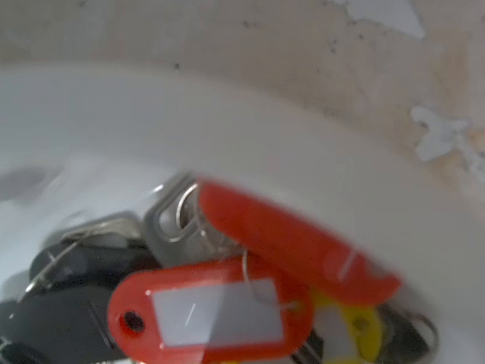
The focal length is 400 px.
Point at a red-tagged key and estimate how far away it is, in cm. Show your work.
Position in the image: (186, 314)
Endpoints: (108, 321), (311, 302)
Size in pixels = √((311 - 108)² + (321 - 302)²) = 204 px
Real size ≈ 4.9 cm
Depth = focal length × real size / size in pixels = 400 × 4.9 / 204 = 9.6 cm
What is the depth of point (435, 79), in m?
0.085
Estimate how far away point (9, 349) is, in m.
0.111
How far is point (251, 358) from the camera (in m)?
0.093
